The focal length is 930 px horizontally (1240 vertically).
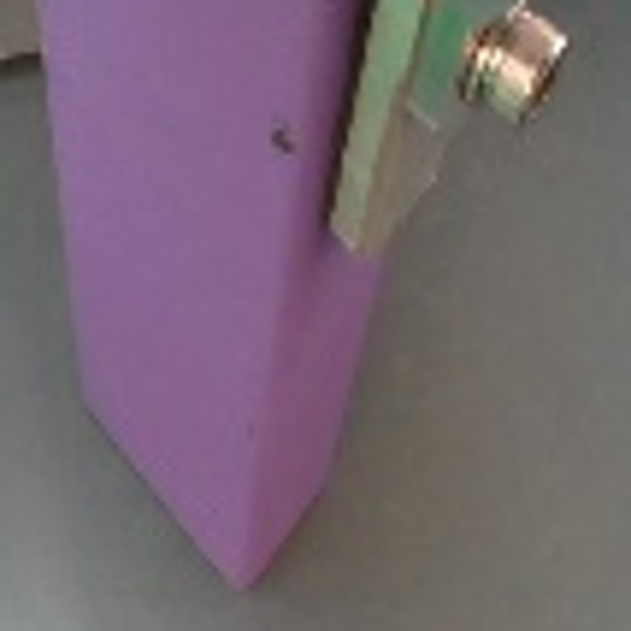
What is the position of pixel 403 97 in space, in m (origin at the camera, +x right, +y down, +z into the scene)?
(0.011, -0.021, 0.119)

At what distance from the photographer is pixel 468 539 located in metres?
0.242

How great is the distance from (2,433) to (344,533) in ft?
0.297

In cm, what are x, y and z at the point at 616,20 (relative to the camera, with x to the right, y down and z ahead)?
(10.0, -7.5, 32.6)

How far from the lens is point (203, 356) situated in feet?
0.596

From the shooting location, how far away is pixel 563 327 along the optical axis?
272 millimetres

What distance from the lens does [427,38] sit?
0.364ft

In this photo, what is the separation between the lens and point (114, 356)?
0.218 metres

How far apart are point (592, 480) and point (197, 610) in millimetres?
104

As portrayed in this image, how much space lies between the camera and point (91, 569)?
8.89 inches

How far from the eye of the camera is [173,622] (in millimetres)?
223

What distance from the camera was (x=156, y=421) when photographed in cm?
21.8

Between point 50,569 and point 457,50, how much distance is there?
156 millimetres

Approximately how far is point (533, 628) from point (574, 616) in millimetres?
10

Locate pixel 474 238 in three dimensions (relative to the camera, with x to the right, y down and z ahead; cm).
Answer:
(4.5, -1.7, 28.1)

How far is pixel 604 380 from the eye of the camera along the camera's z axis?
0.266m

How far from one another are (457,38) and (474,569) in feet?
0.483
